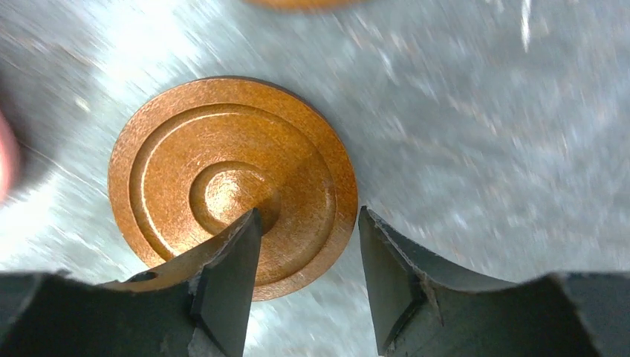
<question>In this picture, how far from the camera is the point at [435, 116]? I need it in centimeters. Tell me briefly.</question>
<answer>14 cm, roughly.</answer>
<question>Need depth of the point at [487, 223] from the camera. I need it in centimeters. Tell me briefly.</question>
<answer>Roughly 17 cm from the viewpoint.</answer>
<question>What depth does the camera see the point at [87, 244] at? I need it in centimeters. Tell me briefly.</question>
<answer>Maybe 16 cm.</answer>
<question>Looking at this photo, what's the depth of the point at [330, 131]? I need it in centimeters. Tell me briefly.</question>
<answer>Looks like 14 cm.</answer>
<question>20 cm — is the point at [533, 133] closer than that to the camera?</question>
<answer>yes</answer>
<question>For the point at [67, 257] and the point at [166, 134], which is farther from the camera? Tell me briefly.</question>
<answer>the point at [67, 257]</answer>
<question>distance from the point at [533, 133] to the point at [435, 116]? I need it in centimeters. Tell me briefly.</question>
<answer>It comes to 5 cm.</answer>
